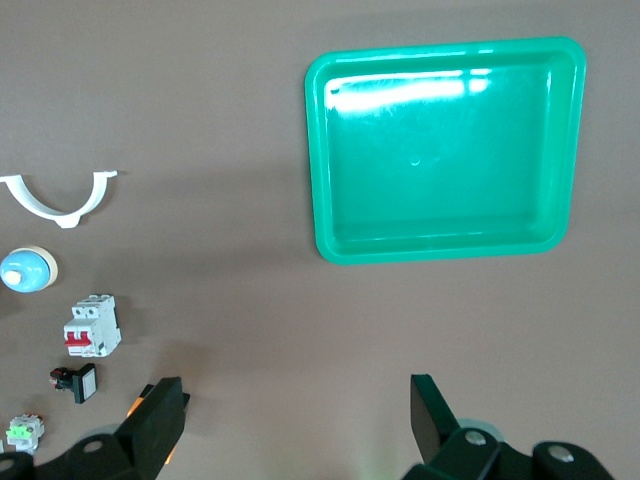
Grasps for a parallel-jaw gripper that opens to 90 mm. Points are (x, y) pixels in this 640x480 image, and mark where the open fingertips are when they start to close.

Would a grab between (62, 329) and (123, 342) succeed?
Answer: Yes

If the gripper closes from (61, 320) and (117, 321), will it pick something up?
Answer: Yes

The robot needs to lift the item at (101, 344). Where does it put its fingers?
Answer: [[61, 329], [120, 326]]

